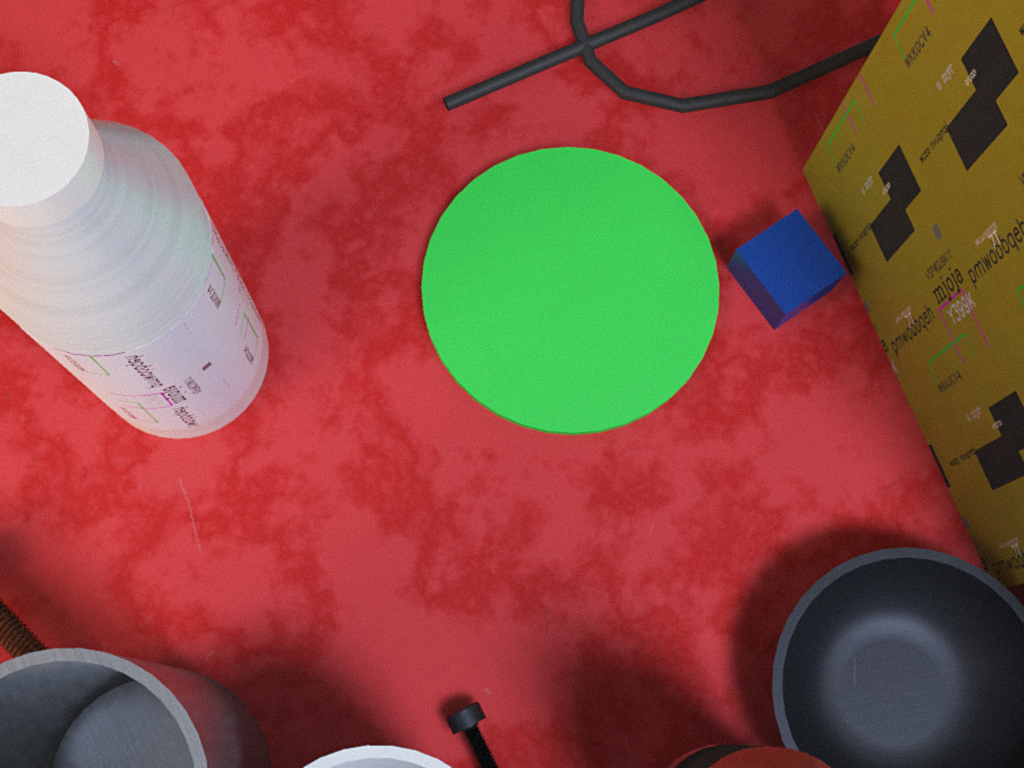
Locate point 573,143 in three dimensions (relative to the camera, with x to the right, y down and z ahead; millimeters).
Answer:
(21, -82, 505)

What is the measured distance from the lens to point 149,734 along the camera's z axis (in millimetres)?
453

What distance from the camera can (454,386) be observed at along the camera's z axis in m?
0.484

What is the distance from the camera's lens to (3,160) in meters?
0.307

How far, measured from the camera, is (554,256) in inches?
19.33

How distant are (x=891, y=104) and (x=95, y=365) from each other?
22.9cm

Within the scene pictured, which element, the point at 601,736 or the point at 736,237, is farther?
the point at 736,237

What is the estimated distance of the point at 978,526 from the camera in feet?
1.530

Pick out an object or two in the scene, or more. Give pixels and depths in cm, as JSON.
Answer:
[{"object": "coaster", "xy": [570, 290], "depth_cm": 48.9}, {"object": "block", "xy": [785, 269], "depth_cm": 47.6}]

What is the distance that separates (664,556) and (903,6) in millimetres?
184

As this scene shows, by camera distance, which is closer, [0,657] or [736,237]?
[0,657]

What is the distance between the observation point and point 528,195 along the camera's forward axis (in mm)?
496

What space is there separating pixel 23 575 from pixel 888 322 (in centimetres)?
28.7

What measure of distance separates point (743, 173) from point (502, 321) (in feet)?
0.323

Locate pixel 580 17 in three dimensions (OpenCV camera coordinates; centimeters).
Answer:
(2.4, -12.6, 51.1)

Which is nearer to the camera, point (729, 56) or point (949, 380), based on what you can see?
point (949, 380)

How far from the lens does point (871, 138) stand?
438mm

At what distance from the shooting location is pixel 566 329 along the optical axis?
485 mm
